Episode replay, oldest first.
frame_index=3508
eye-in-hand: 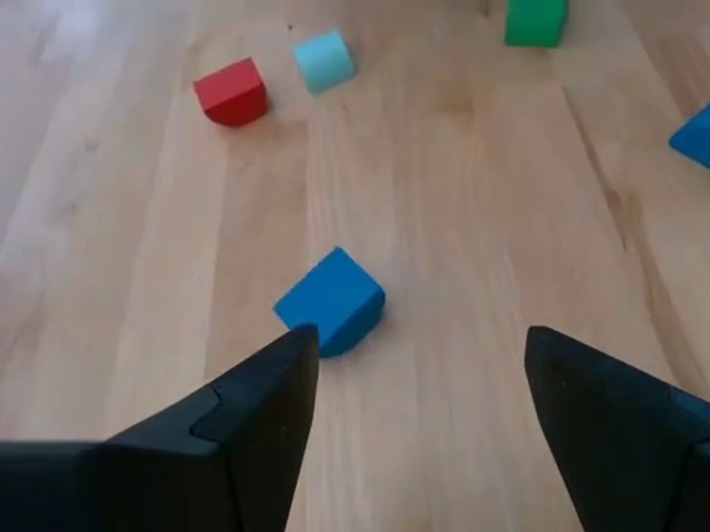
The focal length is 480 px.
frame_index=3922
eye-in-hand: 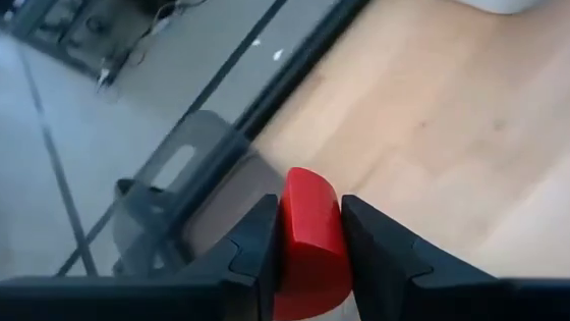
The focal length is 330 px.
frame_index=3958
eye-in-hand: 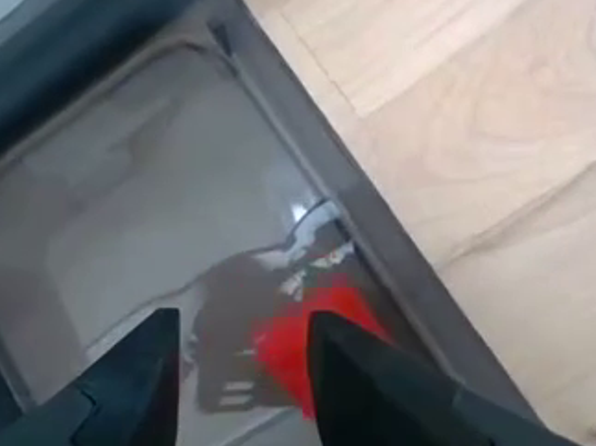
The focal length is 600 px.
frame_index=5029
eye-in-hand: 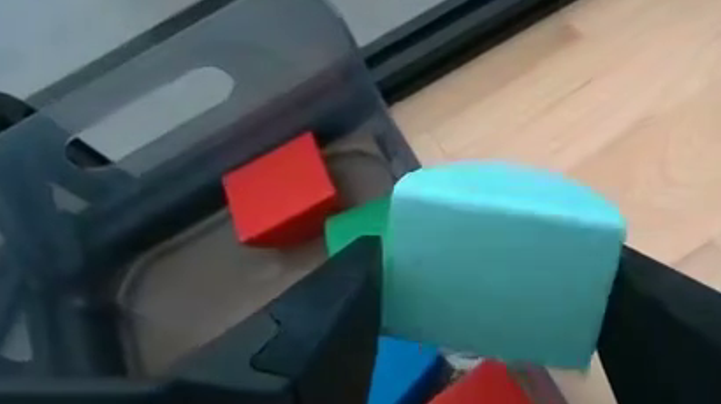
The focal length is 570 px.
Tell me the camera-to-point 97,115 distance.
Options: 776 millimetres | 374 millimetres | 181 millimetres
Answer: 181 millimetres
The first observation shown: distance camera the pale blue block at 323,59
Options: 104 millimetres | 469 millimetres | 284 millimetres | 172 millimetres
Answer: 284 millimetres
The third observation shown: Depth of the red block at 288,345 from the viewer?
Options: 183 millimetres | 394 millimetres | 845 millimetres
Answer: 183 millimetres
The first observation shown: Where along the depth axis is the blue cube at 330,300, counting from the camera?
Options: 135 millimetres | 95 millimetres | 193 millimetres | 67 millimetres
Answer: 193 millimetres
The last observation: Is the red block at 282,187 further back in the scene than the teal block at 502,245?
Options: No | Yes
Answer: Yes
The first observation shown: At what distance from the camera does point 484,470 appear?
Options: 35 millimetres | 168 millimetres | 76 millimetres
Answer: 168 millimetres
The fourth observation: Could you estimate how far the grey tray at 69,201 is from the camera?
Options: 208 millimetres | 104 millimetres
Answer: 208 millimetres
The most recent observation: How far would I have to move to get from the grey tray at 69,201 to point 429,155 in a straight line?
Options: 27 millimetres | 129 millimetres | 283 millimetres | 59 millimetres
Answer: 129 millimetres
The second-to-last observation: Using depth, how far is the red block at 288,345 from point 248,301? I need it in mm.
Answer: 18 millimetres
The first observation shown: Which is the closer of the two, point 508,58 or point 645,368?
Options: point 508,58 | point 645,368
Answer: point 645,368
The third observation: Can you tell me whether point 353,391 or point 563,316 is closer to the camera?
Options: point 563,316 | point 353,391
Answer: point 353,391
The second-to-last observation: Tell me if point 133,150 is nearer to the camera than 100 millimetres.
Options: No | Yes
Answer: No
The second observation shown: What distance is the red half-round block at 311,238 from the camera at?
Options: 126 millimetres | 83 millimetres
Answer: 83 millimetres
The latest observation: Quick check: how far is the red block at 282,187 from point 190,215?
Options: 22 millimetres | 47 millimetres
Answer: 47 millimetres
